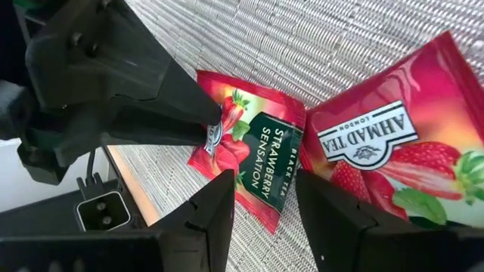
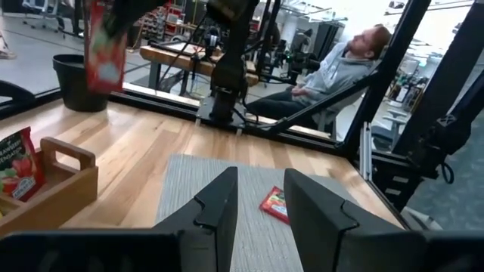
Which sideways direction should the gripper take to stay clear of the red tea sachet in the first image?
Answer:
left
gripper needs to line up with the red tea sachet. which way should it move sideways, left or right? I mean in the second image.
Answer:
left
